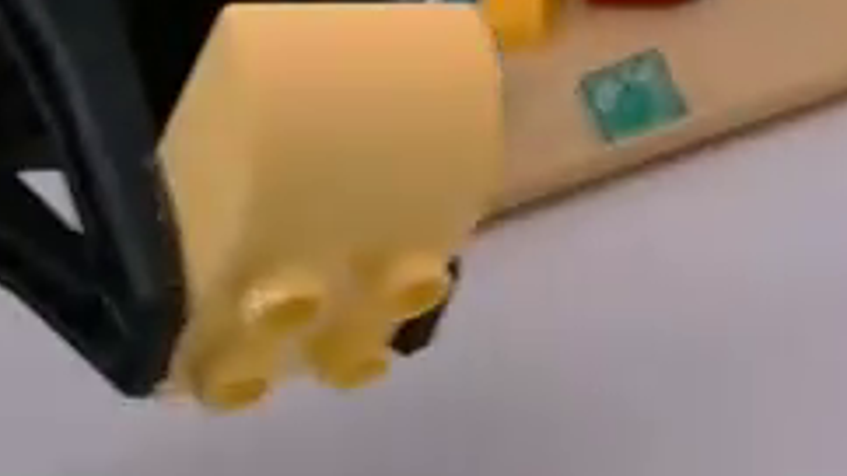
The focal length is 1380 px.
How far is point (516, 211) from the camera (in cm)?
51.4
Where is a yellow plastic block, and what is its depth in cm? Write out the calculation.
Location: (330, 131)
Endpoints: (176, 206), (488, 206)
Size in the image = 488 - 176 = 312 px
True size: about 3.3 cm
Distance = focal length * true size / size in the image = 1380 * 3.3 / 312 = 14.6 cm
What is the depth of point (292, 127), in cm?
13.7
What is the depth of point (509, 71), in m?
0.604
